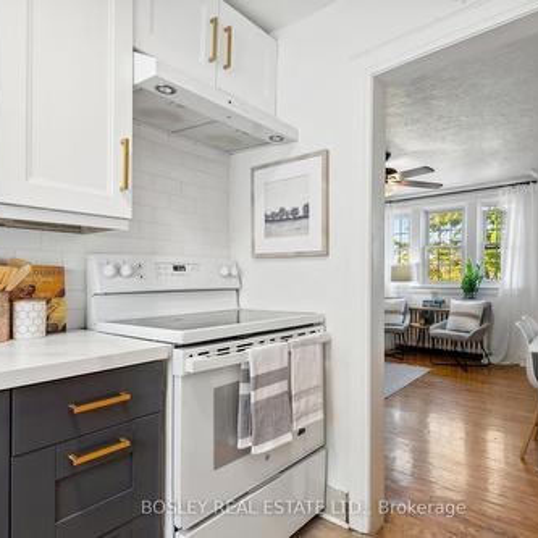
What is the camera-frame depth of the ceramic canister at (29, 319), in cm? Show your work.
Opposite edges: (29, 299), (29, 339)
Real size parallel to the image plane ≈ 14.1 cm
Size in the image = 339 - 299 = 40 px
Focal length ≈ 390 px
Distance = focal length · real size / size in the image = 390 · 14.1 / 40 = 137.5 cm
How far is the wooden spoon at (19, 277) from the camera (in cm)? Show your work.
Opposite edges: (27, 263), (8, 291)
Real size parallel to the image plane ≈ 11.9 cm
Size in the image = √((27 - 8)² + (291 - 263)²) = 34 px
Distance = focal length · real size / size in the image = 390 · 11.9 / 34 = 136.5 cm
